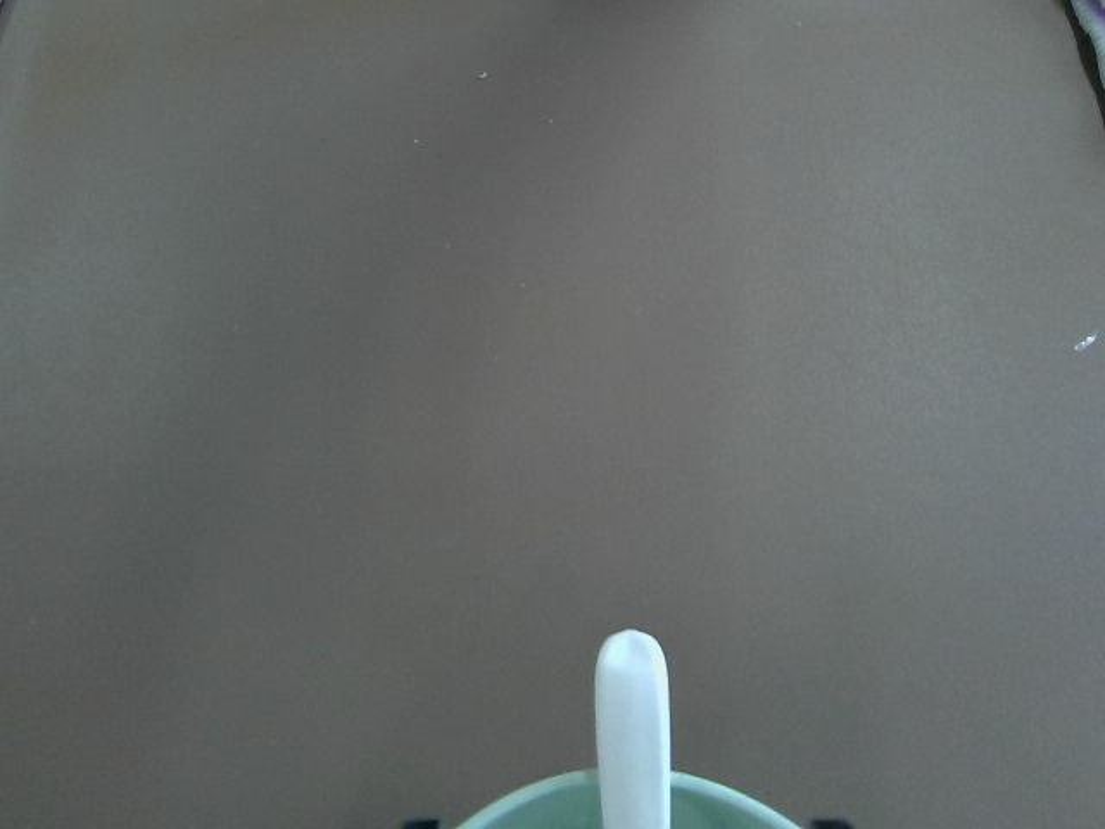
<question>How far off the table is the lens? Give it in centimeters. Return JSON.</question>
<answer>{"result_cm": 26.2}</answer>
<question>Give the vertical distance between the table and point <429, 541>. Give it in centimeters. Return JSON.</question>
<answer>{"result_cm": 0.0}</answer>
